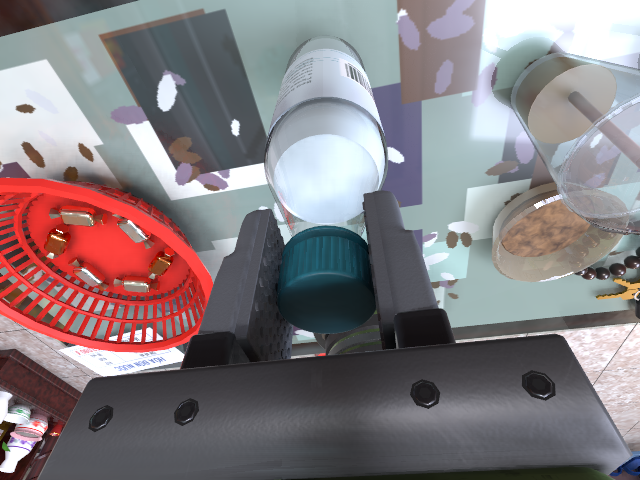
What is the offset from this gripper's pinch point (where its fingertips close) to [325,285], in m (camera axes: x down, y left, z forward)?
(0.013, 0.001, -0.030)

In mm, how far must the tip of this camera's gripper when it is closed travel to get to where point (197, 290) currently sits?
353

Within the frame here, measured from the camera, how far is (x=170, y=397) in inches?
2.64

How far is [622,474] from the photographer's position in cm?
232.1

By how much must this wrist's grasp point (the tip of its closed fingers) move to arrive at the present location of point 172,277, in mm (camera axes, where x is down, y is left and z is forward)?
(51, 204, 342)

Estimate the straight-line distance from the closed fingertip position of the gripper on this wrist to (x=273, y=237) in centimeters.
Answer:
2.4

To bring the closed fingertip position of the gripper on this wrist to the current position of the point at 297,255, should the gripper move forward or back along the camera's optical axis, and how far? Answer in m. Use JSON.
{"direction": "back", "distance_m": 0.023}

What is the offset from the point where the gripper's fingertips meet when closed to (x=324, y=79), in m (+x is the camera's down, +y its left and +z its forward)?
(-0.081, 0.000, 0.044)

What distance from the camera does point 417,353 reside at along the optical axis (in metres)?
0.063

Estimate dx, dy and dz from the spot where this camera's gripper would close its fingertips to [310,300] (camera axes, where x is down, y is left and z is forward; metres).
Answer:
(0.019, 0.005, -0.025)

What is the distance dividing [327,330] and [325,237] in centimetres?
3.2

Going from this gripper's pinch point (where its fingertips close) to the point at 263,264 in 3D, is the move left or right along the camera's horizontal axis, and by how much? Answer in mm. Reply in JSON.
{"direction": "left", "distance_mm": 19}

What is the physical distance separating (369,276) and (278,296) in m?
0.029

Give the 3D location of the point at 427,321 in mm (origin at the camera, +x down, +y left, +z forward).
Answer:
(17, -23, 74)

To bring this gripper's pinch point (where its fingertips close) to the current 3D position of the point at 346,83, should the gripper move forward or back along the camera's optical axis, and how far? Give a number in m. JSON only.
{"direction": "forward", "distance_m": 0.044}

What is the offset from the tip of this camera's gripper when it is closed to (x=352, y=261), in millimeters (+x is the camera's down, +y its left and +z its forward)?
(6, -7, -28)

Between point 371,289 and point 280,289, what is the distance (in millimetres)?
27

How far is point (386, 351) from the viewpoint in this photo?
0.214ft

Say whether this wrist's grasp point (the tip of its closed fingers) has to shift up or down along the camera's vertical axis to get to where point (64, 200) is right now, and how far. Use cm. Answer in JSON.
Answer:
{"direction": "up", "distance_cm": 4.4}

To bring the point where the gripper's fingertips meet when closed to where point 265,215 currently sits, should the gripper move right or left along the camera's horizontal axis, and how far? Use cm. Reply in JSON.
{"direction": "left", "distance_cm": 2.1}
